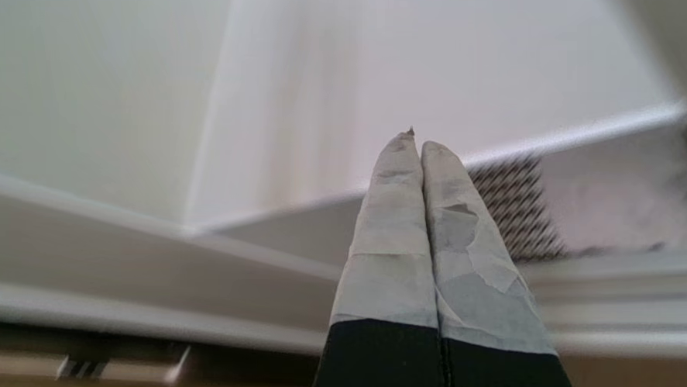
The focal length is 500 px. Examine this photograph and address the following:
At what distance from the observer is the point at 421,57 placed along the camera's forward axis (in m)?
0.432

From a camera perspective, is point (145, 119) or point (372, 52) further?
point (145, 119)

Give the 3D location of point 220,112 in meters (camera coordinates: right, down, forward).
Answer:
(-0.171, -0.113, 0.708)

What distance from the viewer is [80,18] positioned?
2.035 feet

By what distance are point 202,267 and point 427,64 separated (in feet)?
1.487

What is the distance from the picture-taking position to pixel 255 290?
0.772m

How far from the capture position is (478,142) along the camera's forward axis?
36.1 centimetres

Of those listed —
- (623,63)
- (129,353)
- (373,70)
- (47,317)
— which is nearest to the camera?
(623,63)

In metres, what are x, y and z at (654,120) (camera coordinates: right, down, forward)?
(0.179, -0.042, 0.275)

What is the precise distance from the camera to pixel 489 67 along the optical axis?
14.72 inches

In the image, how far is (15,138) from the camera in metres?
0.542

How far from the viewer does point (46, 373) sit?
68.6 centimetres

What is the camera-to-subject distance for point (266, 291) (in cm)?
78.5

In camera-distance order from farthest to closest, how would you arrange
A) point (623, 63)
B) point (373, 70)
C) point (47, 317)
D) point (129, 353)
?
point (129, 353), point (47, 317), point (373, 70), point (623, 63)

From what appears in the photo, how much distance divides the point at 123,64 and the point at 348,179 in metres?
0.394

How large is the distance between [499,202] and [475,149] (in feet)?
1.218

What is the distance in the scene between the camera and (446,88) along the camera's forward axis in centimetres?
40.1

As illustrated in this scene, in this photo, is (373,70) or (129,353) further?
(129,353)

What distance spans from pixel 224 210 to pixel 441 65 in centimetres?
32.6

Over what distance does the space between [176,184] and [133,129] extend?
9.1 cm

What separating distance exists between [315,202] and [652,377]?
559 millimetres

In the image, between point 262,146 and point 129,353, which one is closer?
point 262,146

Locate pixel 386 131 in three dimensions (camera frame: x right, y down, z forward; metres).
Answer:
(0.039, -0.055, 0.439)
